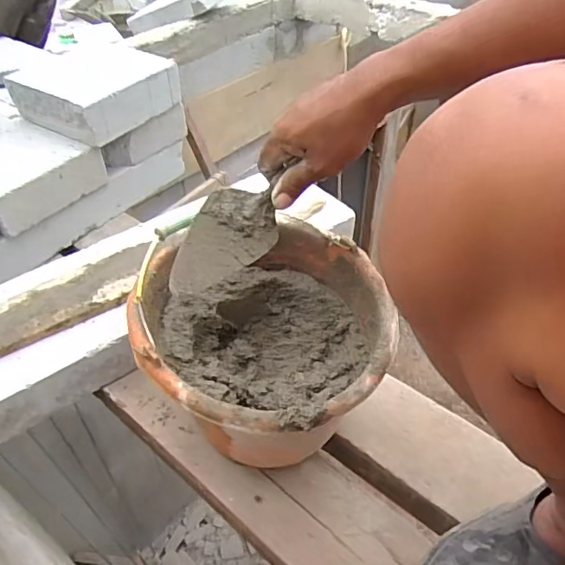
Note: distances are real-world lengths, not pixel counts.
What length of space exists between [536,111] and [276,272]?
46.2 cm

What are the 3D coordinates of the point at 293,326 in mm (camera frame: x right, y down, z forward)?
(14, 54, 634)

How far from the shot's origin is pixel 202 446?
0.622 metres

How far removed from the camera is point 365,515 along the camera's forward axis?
565 mm

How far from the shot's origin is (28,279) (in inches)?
29.42

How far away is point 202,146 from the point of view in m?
2.166

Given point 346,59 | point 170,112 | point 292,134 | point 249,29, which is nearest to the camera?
point 292,134

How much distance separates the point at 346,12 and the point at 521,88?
7.141 feet

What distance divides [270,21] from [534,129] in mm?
2266

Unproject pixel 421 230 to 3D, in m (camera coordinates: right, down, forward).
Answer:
(0.067, -0.025, 0.249)

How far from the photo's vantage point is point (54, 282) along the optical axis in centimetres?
73.2

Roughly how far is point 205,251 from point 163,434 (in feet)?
0.841

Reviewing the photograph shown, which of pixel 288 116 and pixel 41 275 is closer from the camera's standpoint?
pixel 288 116

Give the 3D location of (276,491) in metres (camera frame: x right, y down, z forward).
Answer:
(-0.007, 0.237, 0.588)

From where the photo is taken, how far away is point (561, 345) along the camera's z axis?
0.733 feet

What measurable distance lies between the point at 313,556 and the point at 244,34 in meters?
2.104

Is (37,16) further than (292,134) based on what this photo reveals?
Yes

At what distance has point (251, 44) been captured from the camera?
2.225 meters

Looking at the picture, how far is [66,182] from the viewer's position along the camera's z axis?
2.823 feet

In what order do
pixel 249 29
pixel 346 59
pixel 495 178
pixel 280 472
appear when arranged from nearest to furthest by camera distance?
pixel 495 178
pixel 280 472
pixel 249 29
pixel 346 59

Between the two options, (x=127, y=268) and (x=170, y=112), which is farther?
(x=170, y=112)

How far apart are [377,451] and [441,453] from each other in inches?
3.02

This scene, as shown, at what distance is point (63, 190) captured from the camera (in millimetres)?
866
